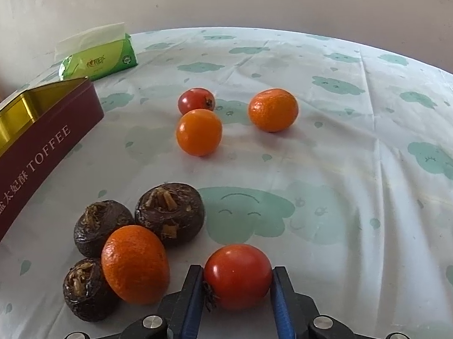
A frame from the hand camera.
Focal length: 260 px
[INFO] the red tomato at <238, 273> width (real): 2.8 centimeters
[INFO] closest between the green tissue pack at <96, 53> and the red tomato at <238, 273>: the red tomato
